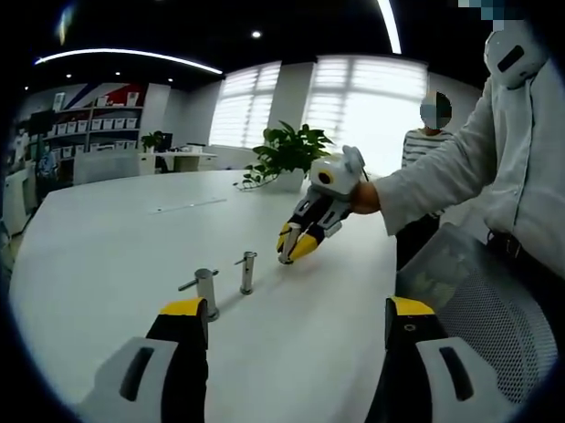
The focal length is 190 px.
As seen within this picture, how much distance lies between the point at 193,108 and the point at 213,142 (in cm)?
147.3

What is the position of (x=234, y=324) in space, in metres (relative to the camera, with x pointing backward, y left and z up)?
(-0.193, 0.059, -0.133)

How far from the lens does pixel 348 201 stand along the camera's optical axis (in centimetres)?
30.2

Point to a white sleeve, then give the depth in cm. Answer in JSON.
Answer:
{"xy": [426, 177], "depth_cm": 27.8}

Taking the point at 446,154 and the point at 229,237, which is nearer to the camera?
the point at 446,154

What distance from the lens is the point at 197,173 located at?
113.5cm

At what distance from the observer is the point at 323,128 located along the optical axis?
100.69 inches

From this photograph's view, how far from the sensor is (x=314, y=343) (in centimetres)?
18.2

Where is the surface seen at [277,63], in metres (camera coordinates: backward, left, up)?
(-2.821, 0.146, 2.769)

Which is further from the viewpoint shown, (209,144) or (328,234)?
(209,144)

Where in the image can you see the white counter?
(108, 259)

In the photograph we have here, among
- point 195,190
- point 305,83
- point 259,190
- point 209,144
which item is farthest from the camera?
point 209,144

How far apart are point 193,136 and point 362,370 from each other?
5.26 metres

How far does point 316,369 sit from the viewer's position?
0.15m

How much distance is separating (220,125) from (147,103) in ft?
8.04

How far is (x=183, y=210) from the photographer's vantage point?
20.05 inches

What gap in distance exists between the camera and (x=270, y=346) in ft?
0.56

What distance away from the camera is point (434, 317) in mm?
67

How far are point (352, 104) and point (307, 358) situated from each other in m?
2.81
